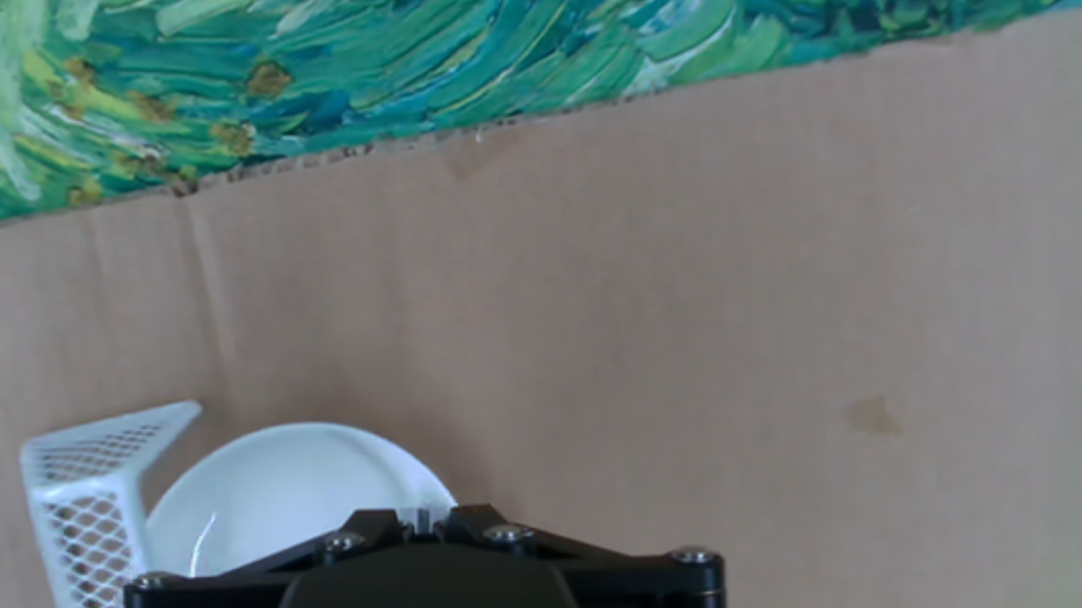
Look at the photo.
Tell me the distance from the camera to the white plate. 271 mm
